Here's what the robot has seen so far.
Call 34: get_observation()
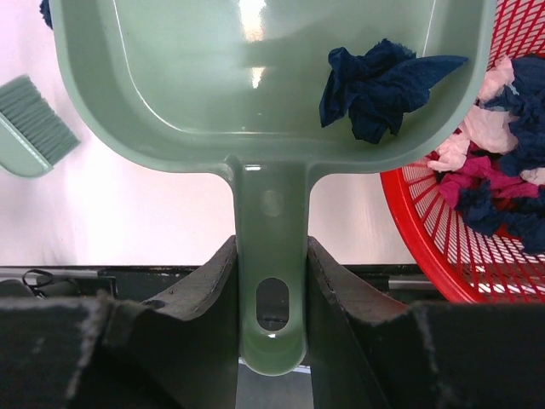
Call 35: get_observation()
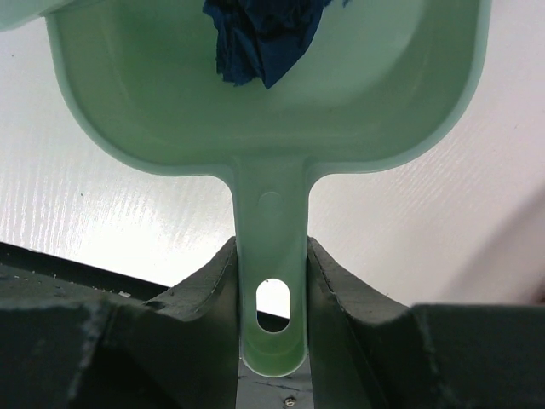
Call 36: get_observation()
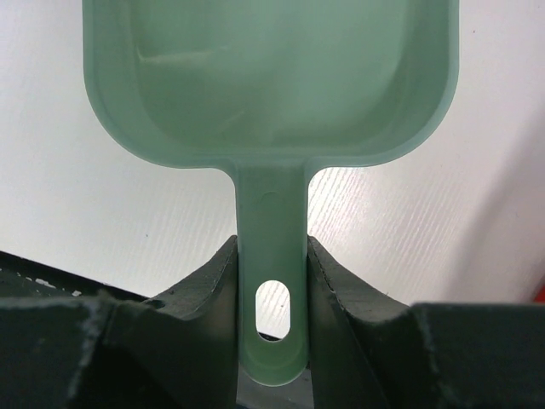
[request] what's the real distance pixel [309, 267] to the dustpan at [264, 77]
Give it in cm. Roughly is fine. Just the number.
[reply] 8
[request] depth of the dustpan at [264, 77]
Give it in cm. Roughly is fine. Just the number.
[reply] 14
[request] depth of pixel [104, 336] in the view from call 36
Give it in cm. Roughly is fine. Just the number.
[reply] 3
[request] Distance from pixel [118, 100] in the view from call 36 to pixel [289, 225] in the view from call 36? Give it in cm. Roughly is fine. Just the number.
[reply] 8
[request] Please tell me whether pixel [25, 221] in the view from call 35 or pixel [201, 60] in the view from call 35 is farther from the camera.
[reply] pixel [25, 221] in the view from call 35
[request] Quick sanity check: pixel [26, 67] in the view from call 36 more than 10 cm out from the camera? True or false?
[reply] true
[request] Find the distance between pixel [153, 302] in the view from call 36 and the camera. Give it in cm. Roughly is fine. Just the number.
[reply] 8
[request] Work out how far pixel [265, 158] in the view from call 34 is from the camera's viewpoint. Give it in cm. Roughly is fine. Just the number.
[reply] 12
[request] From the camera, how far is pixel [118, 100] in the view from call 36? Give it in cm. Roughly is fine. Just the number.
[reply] 13
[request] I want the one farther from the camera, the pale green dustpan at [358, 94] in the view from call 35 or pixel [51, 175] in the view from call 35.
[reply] pixel [51, 175] in the view from call 35
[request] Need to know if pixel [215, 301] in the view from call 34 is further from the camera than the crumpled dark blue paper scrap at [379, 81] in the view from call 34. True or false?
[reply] false
